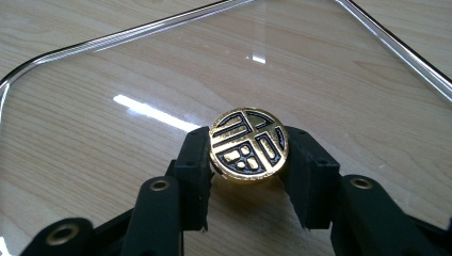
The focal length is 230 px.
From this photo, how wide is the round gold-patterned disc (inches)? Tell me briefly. The estimated width of the round gold-patterned disc is 1.1 inches.
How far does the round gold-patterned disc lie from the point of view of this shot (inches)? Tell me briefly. The round gold-patterned disc is at a depth of 3.5 inches.
